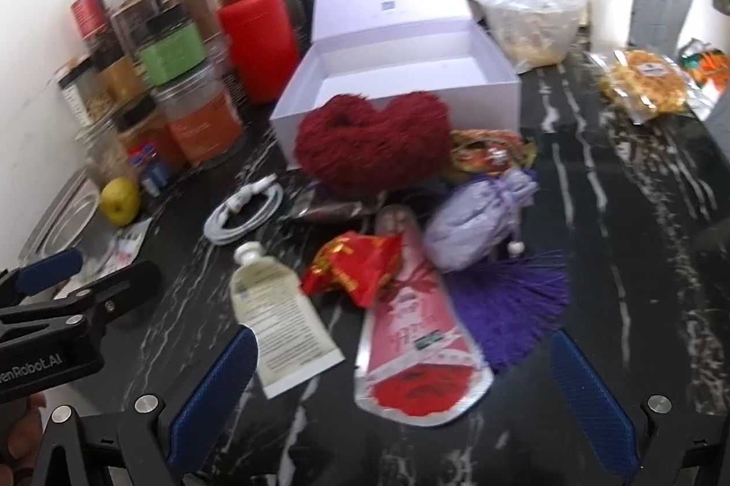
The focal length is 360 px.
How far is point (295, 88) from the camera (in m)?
0.36
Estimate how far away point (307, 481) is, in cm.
14.6
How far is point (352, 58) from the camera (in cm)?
45.7
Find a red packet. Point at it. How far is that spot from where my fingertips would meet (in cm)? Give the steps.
Where the fingertips would meet: at (405, 320), depth ≈ 12.9 cm
Red packet: at (357, 262), depth ≈ 20.5 cm
Forward = object depth - fingertip depth = 20.5 - 12.9 = 7.6 cm
Right of the fingertips ≈ -2.7 cm
Down from the fingertips ≈ -1.4 cm
Straight-line distance = √(forward² + right² + down²) = √(7.6² + (-2.7)² + (-1.4)²) = 8.2 cm
